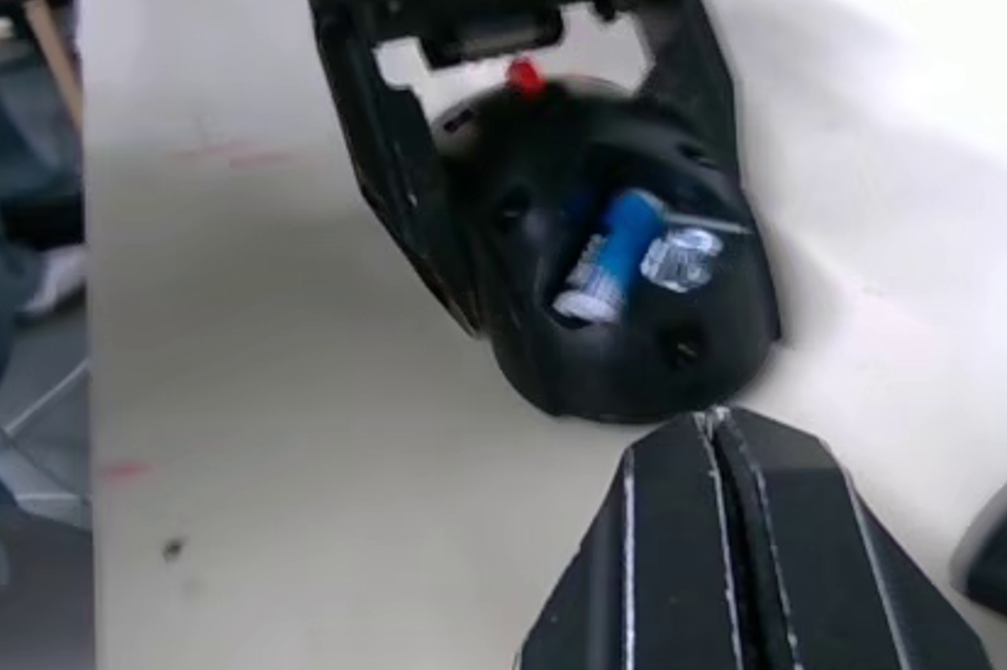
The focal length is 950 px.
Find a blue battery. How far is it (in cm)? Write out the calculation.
Position in the image: (601, 281)
Edge pixels: (582, 320), (650, 196)
Apparent span = √((650 − 582)² + (320 − 196)²) = 141 px
Real span ≈ 2.9 cm
Depth = focal length × real span / apparent span = 950 × 2.9 / 141 = 19.5 cm
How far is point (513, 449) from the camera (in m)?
0.180
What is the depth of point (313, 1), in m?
0.203
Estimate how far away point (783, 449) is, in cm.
8.2
